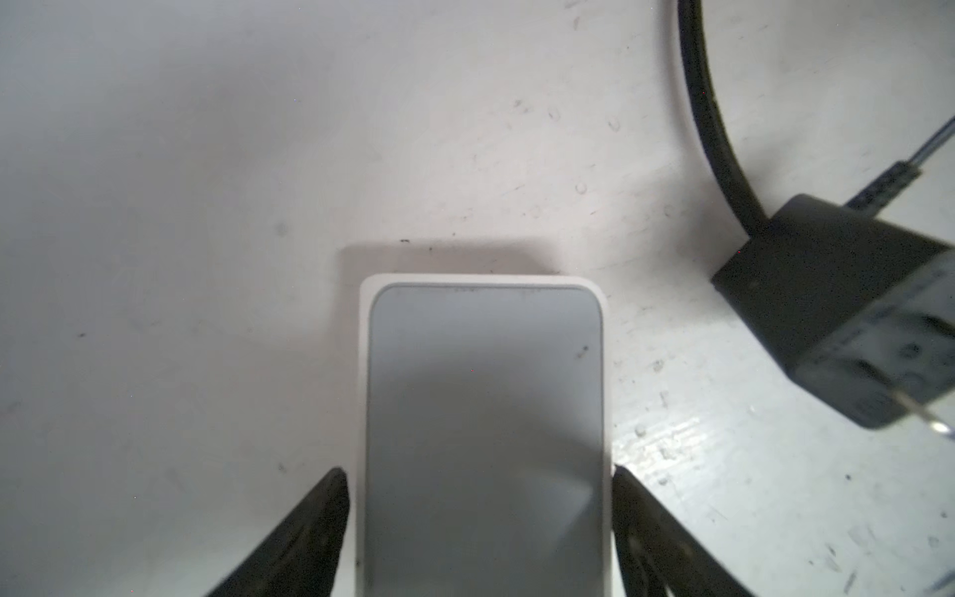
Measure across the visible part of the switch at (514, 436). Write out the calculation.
Real span ≈ 6.7 cm
Opposite edges: (358, 436), (606, 436)
Span in pixels = 606 - 358 = 248 px
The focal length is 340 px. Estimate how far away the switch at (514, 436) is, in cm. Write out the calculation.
Distance from the camera = focal length · real span / span in pixels = 340 · 6.7 / 248 = 9.2 cm
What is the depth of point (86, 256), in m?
0.11
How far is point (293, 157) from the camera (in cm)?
11.4
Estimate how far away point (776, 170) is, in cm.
11.5
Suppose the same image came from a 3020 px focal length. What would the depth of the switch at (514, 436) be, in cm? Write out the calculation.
Distance from the camera = focal length · real span / span in pixels = 3020 · 6.7 / 248 = 81.6 cm
